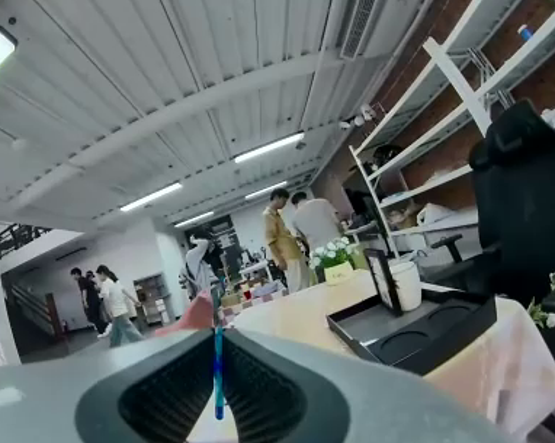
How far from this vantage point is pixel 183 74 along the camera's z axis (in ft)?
5.953

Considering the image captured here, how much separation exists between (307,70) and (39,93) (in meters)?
2.737

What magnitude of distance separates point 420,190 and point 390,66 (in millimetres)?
1632

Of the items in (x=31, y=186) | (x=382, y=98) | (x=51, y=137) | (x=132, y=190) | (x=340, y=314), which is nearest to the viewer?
(x=340, y=314)

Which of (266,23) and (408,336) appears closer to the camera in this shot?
(408,336)

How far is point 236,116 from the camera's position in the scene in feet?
9.525

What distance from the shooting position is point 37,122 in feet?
4.020

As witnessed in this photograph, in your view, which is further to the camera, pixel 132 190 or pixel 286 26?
pixel 132 190

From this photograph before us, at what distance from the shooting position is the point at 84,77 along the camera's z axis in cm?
121.9

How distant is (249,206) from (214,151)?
175.8 cm

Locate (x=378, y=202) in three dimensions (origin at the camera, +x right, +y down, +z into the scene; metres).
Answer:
(1.488, -0.271, 3.220)

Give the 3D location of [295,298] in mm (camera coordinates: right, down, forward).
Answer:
(85, 329, 931)

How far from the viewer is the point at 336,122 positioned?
433.5 centimetres

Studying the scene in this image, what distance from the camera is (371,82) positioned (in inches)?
117.91

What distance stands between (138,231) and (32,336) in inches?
143.45

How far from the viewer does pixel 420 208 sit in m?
2.824

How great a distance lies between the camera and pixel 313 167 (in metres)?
5.647
